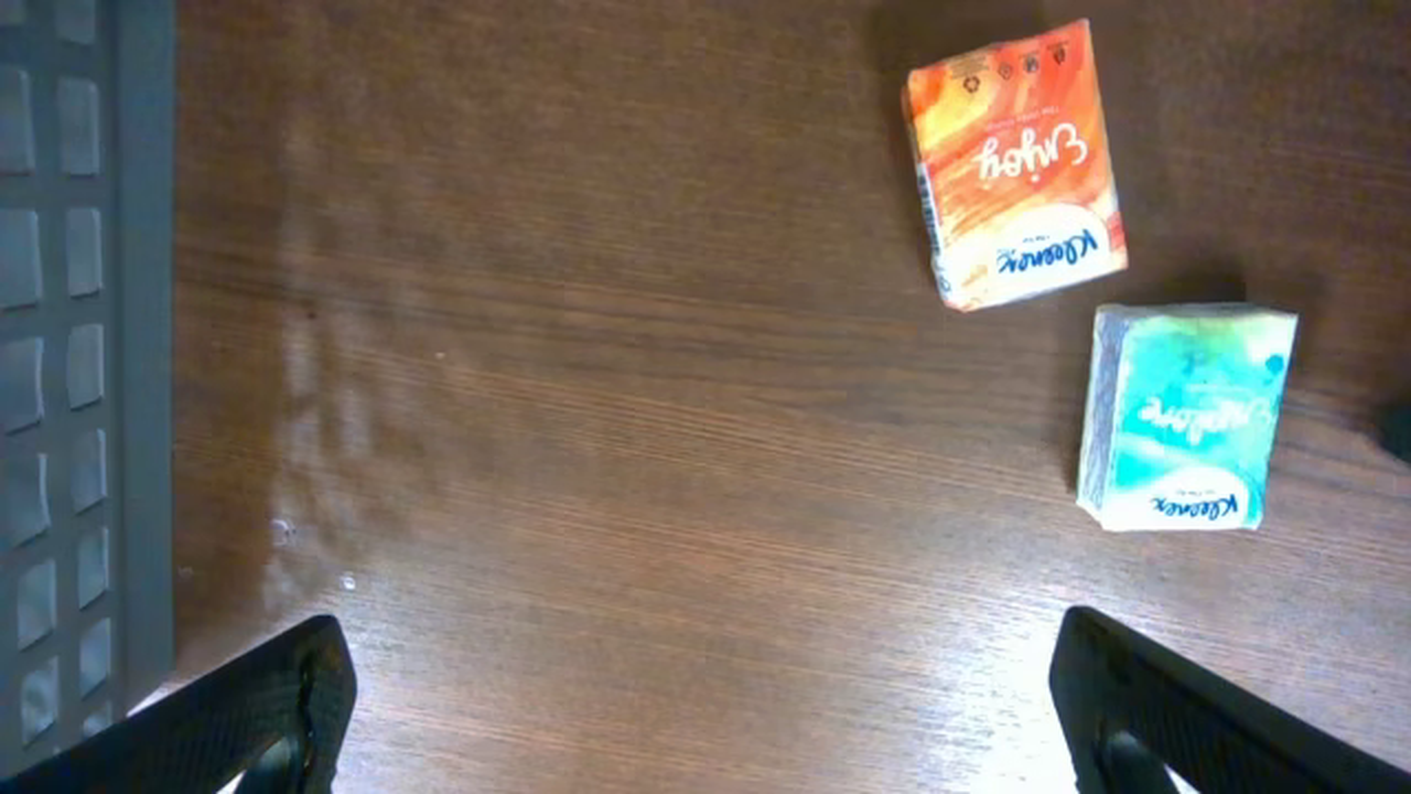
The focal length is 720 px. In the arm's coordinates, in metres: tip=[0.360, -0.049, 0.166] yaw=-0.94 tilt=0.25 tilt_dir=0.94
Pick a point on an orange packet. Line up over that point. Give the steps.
Orange packet: pixel (1002, 106)
Spot straight below the gripper: (743, 387)
Gap right in the picture: about 0.076 m
Gap up in the picture: about 0.093 m
Picture right, in the arm's axes = (cos(yaw), sin(yaw)) = (cos(-0.94), sin(-0.94)) = (0.590, -0.808)
Picture up, in the arm's axes = (-sin(yaw), cos(yaw)) = (0.808, 0.590)
Move = gap right * picture right + gap up * picture up = 0.076 * (0.590, -0.808) + 0.093 * (0.808, 0.590) = (0.120, -0.007) m
Goal = tip + move = (0.360, -0.049) + (0.120, -0.007) = (0.480, -0.056) m
Distance to move = sqrt(0.120^2 + (-0.007)^2) = 0.120 m
Lined up to begin with (within 0.02 m)? 0.120 >= 0.02, so no
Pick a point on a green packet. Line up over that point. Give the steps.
Green packet: pixel (1187, 360)
Spot straight below the gripper: (743, 387)
Gap right in the picture: about 0.140 m
Gap up in the picture: about 0.018 m
Picture right, in the arm's axes = (cos(yaw), sin(yaw)) = (cos(-0.94), sin(-0.94)) = (0.590, -0.808)
Picture up, in the arm's axes = (-sin(yaw), cos(yaw)) = (0.808, 0.590)
Move = gap right * picture right + gap up * picture up = 0.140 * (0.590, -0.808) + 0.018 * (0.808, 0.590) = (0.097, -0.103) m
Goal = tip + move = (0.360, -0.049) + (0.097, -0.103) = (0.457, -0.152) m
Distance to move = sqrt(0.097^2 + (-0.103)^2) = 0.141 m
Lined up to begin with (within 0.02 m)? 0.141 >= 0.02, so no
